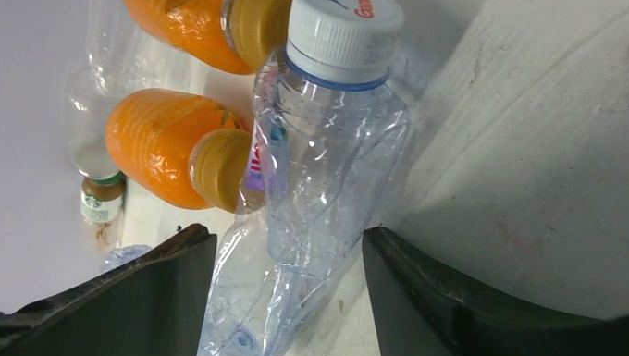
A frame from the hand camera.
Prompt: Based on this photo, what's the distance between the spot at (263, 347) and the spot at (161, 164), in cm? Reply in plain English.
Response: Straight-line distance, the spot at (263, 347) to the spot at (161, 164): 10.4 centimeters.

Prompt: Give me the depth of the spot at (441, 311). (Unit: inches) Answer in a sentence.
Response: From the lens, the spot at (441, 311) is about 3.0 inches away.

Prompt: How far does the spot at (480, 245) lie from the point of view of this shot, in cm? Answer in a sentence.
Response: In camera coordinates, the spot at (480, 245) has a depth of 11.9 centimeters.

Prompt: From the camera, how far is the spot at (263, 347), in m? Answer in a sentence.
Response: The camera sees the spot at (263, 347) at a depth of 0.182 meters.

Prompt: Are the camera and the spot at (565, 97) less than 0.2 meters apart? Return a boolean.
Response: True

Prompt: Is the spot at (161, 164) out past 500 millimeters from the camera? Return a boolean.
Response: False

